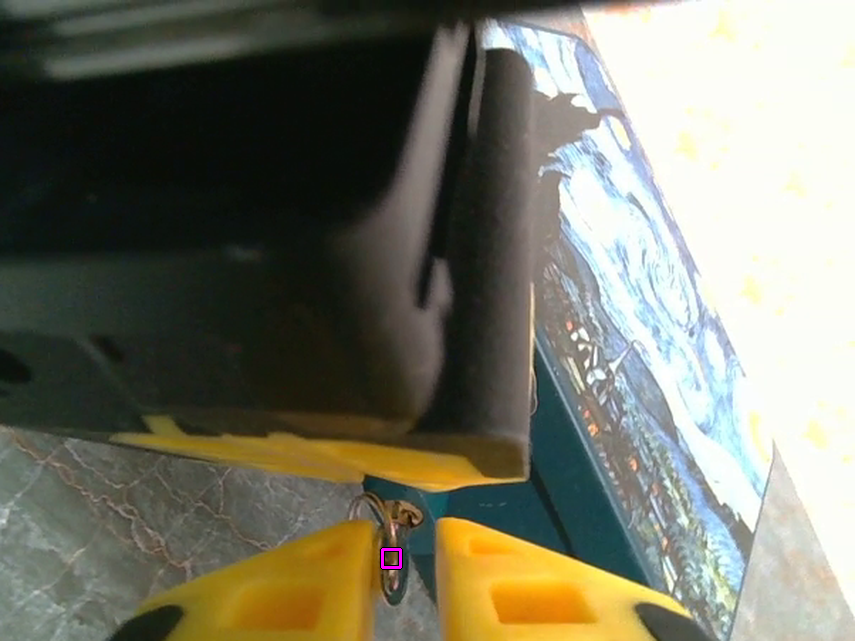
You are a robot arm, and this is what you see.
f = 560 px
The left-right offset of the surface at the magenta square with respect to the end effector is 3 millimetres left.
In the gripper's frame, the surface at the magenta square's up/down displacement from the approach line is 2 millimetres down.
